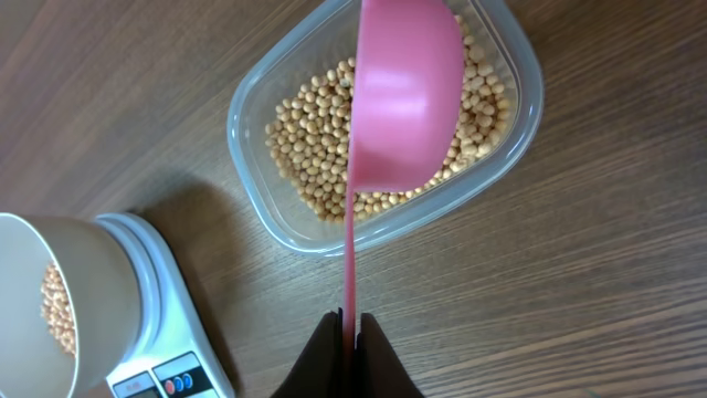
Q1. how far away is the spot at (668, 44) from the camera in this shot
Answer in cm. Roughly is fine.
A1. roughly 18 cm

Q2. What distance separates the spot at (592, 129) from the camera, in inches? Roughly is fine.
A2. roughly 8 in

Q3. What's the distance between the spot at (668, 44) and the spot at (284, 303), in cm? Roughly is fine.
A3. roughly 30 cm

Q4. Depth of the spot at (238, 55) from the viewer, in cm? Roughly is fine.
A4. roughly 30 cm

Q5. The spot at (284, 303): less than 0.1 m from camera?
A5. no

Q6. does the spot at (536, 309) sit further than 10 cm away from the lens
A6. yes

